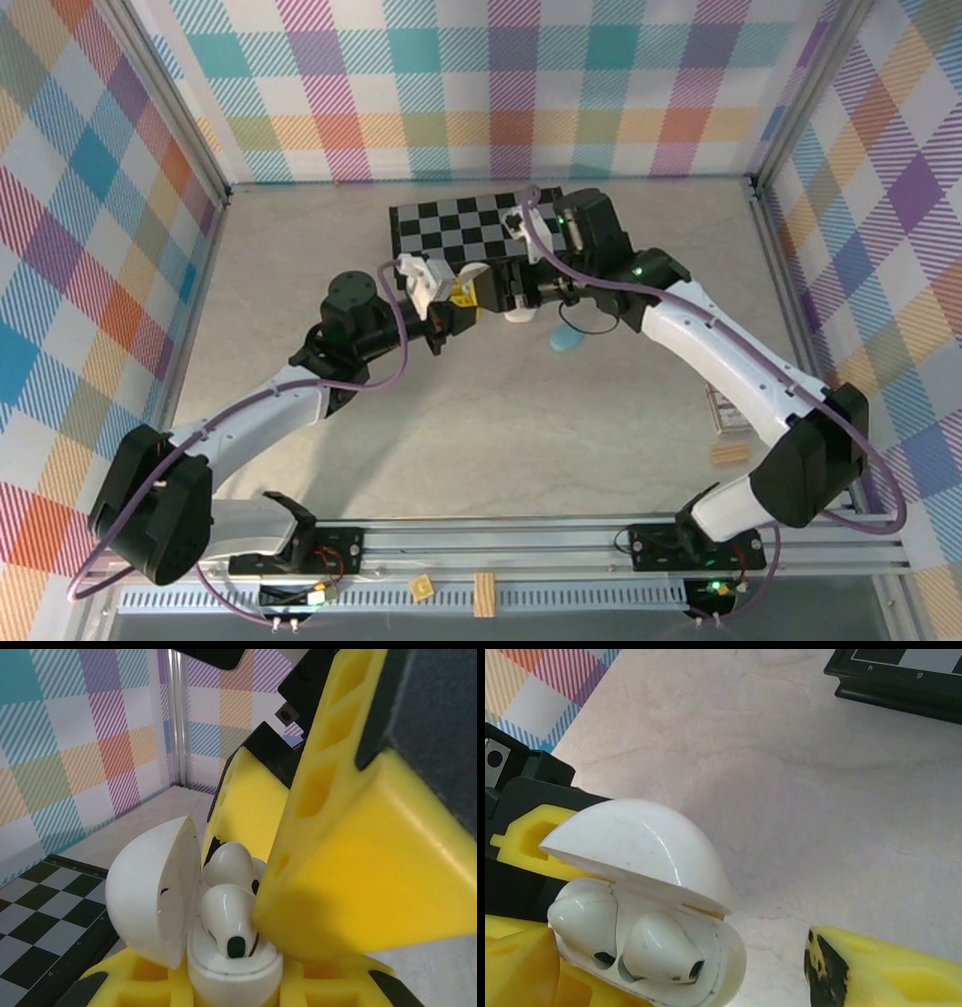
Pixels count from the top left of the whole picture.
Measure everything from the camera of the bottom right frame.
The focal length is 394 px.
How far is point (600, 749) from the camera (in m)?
0.579
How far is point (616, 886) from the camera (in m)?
0.094
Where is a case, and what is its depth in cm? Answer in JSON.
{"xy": [719, 969], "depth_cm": 7.7}
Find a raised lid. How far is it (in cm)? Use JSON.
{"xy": [634, 844], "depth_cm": 7.7}
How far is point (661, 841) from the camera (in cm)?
7.5
